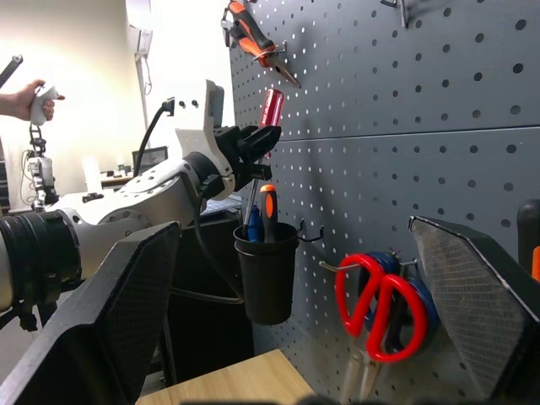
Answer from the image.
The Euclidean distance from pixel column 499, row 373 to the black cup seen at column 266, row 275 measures 342 mm.
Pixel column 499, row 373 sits 66 mm from the camera.
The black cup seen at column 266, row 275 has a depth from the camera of 401 mm.
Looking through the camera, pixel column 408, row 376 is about 308 mm away.
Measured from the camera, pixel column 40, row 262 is 219 mm away.
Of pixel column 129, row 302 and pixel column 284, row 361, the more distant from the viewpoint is pixel column 284, row 361.
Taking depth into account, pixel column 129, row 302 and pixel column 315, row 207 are 356 mm apart.
